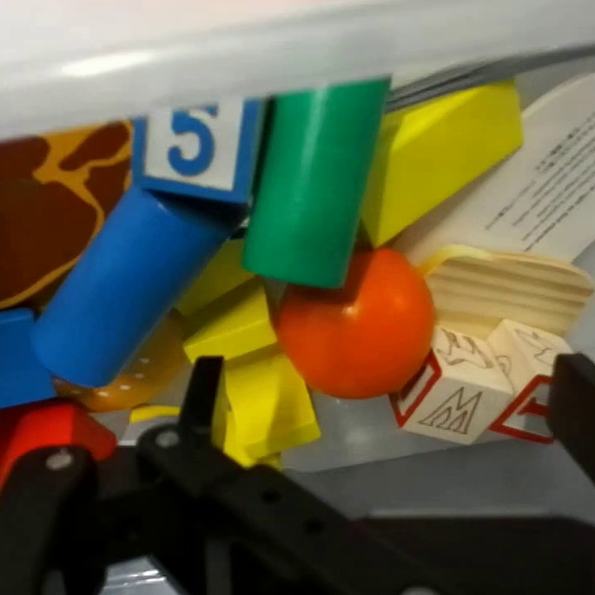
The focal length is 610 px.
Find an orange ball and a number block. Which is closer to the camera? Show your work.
Orange ball: at (353, 329), depth ≈ 18.4 cm
Number block: at (195, 149), depth ≈ 14.4 cm
Depths: 14.4 < 18.4
Answer: number block
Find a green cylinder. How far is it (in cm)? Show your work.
Location: (324, 125)
Edge pixels: (261, 163), (365, 186)
Size in the image = √((365 − 261)² + (186 − 163)²) = 107 px
Physical size ≈ 2.7 cm
Distance = focal length × physical size / size in the image = 610 × 2.7 / 107 = 15.4 cm
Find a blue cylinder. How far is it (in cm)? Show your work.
Location: (154, 245)
Edge pixels: (88, 246), (168, 310)
Size in the image = √((168 − 88)² + (310 − 246)²) = 102 px
Physical size ≈ 2.7 cm
Distance = focal length × physical size / size in the image = 610 × 2.7 / 102 = 16.1 cm
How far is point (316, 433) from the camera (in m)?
0.219
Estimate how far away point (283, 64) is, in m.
0.066
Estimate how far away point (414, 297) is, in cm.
18.7
